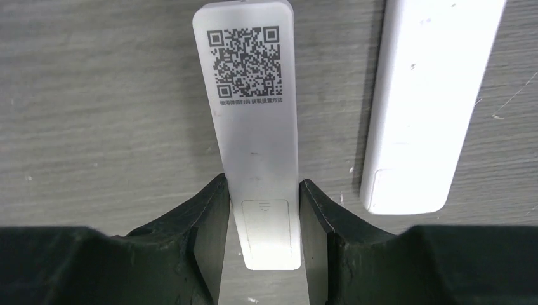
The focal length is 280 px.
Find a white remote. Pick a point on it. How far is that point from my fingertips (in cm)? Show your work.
Where the fingertips would meet: pixel (264, 184), depth ≈ 14.9 cm
White remote: pixel (438, 38), depth ≈ 13.5 cm
Forward = object depth − fingertip depth = 13.5 − 14.9 = -1.4 cm
Right of the fingertips ≈ 8.6 cm
Down from the fingertips ≈ -7.4 cm
Straight-line distance = √(forward² + right² + down²) = √((-1.4)² + 8.6² + (-7.4)²) = 11.4 cm
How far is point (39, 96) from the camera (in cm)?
15.6
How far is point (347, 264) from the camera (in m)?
0.062
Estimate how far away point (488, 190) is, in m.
0.194
